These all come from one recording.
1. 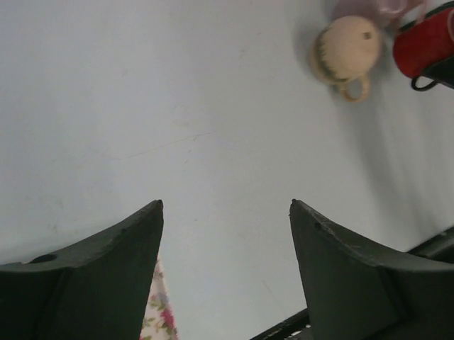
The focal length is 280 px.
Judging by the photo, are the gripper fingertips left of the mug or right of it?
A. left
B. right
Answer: A
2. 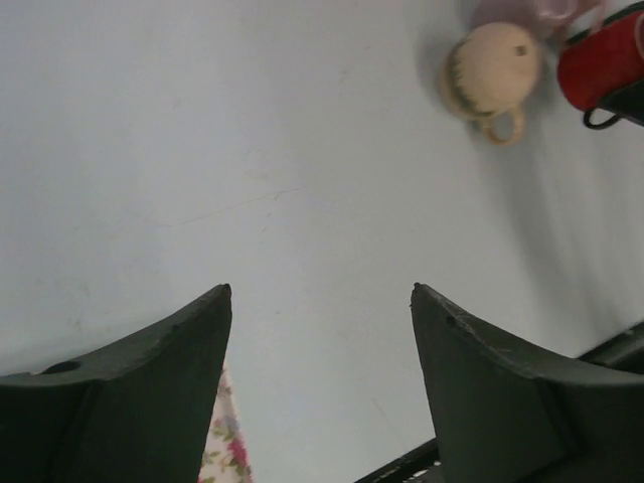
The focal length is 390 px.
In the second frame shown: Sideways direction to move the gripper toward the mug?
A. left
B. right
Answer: B
